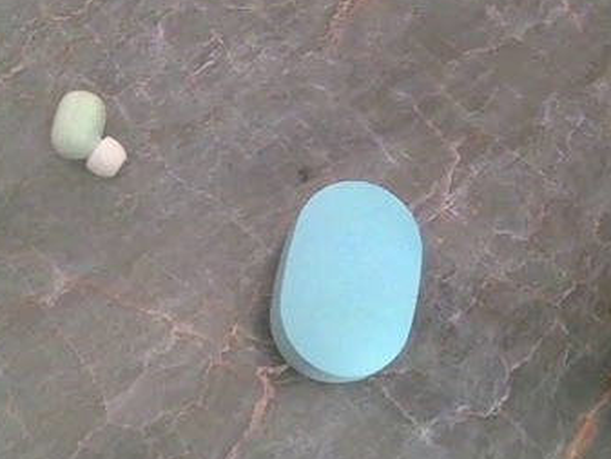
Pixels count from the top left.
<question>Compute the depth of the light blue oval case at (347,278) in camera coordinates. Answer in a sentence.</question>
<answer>Along the camera's viewing axis, the light blue oval case at (347,278) is 0.205 meters out.</answer>
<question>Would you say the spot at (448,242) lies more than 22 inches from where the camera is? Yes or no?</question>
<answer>no</answer>
